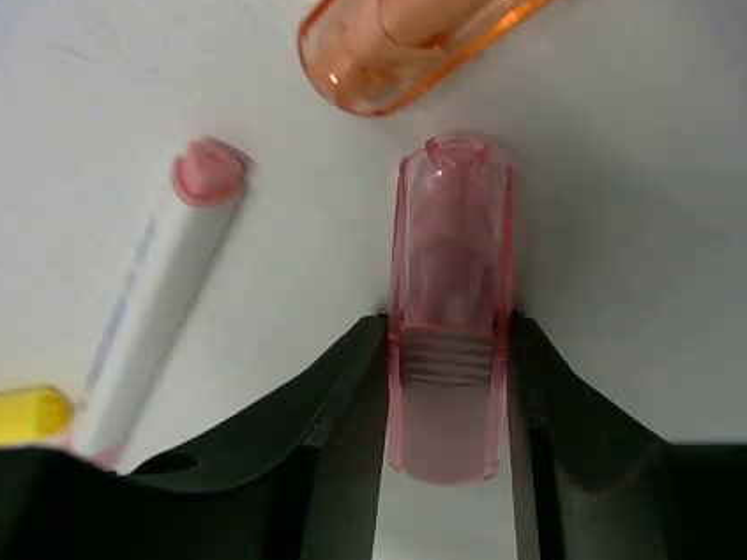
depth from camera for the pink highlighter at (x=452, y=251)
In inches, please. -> About 5.1 inches from the camera.
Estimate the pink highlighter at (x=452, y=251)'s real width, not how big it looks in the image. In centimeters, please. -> Probably around 2.3 centimeters.
